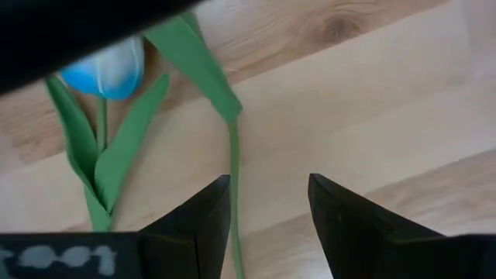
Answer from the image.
Query: Report the longest visible dimension of the separate white tulip at (109, 68).
[a] 0.030m
[b] 0.110m
[c] 0.057m
Result: [a]
Query: How far from the camera would you say the separate white tulip at (109, 68) is?
[a] 0.026m
[b] 0.052m
[c] 0.104m
[d] 0.013m
Result: [c]
